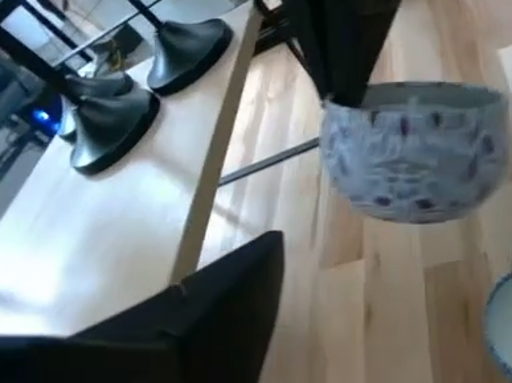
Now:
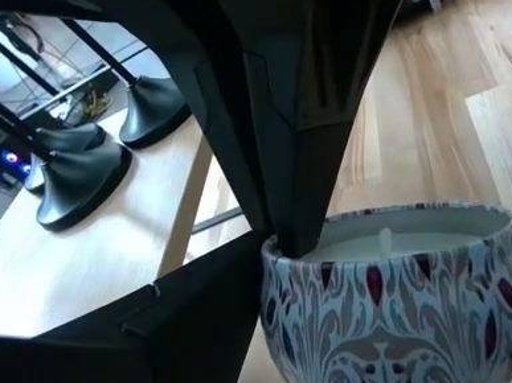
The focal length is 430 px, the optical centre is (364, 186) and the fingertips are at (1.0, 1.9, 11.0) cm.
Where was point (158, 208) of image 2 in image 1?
[186, 151]
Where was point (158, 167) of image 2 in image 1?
[185, 112]
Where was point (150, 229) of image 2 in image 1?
[179, 171]
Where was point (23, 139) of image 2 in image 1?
[56, 82]
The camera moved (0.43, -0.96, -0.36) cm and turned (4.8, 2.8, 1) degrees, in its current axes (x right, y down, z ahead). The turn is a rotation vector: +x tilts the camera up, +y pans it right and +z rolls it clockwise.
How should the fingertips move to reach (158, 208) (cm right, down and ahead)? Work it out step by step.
Match in image 1: (186, 151)
Lens distortion: small
Without the rotation = (186, 151) rotated by (-4.8, -2.8, -1) degrees = (161, 190)
Parallax in y = 190 - 208 = -18 px
Pixels from centre = 190 - 186 = 4 px
Depth = (focal length * move down - pixels from centre * move ahead) / parallax = (430 * (-0.96) - 4 * (-0.36)) / (-18) = (-412.8 - (-1.44)) / (-18) = -411.36 / (-18) = 22.9 cm
Right of the camera = (x - centre x) * depth / focal length = (158 - 364) * 22.9 / 430 = -11.0 cm
Down from the camera = (y - centre y) * depth / focal length = (208 - 186) * 22.9 / 430 = 1.2 cm
Offset = (right, down, depth) - fingertips = (-11.0, 1.2, 22.9) - (1.0, 1.9, 11.0) = (-12.0, -0.7, 11.9) cm
Between the fingers? no
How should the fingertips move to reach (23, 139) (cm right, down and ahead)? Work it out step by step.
Match in image 1: (56, 82)
Lens distortion: small
Without the rotation = (56, 82) rotated by (-4.8, -2.8, -1) degrees = (27, 122)
Parallax in y = 122 - 139 = -17 px
Pixels from centre = 122 - 186 = -64 px
Depth = (focal length * move down - pixels from centre * move ahead) / parallax = (430 * (-0.96) - (-64) * (-0.36)) / (-17) = (-412.8 - 23.04) / (-17) = -435.84 / (-17) = 25.6 cm
Right of the camera ≈ -20.6 cm
Down from the camera ≈ -2.8 cm
Offset = (right, down, depth) - fingertips = (-20.6, -2.8, 25.6) - (1.0, 1.9, 11.0) = (-21.6, -4.7, 14.6) cm
Between the fingers? no
